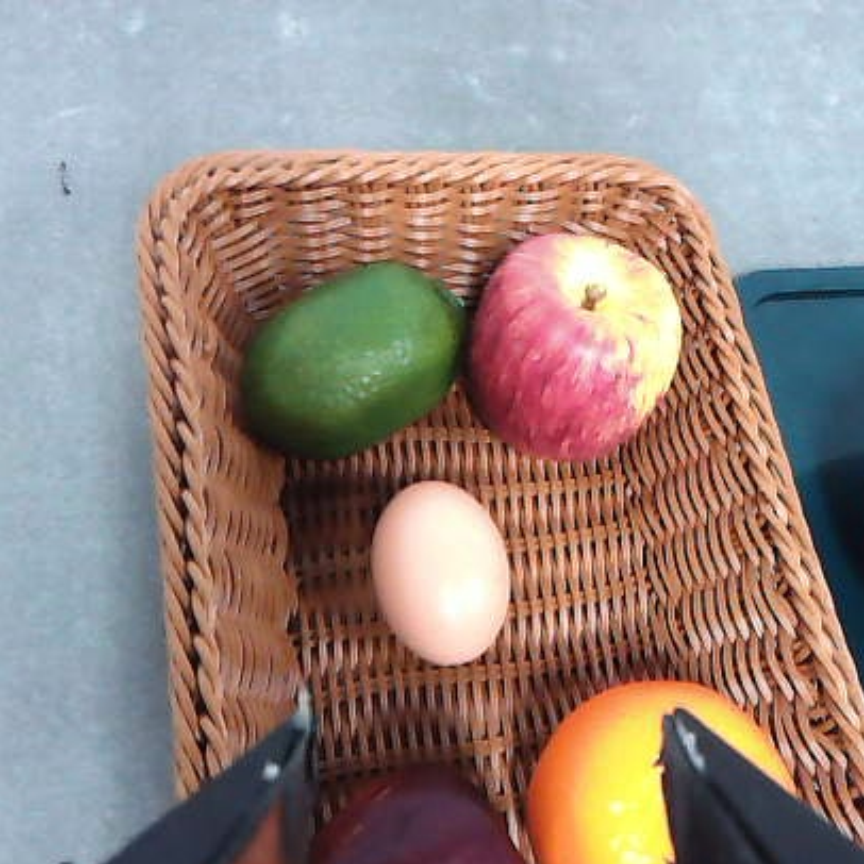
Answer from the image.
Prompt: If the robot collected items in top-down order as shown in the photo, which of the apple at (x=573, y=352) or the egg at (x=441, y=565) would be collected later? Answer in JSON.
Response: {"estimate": "the egg"}

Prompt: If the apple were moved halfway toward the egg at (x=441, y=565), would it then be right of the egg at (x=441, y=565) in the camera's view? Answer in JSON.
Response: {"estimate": "yes"}

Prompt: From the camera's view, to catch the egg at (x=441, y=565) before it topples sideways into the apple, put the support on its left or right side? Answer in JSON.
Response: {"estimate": "right"}

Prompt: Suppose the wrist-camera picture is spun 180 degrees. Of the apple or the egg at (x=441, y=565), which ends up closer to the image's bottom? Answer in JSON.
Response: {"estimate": "the apple"}

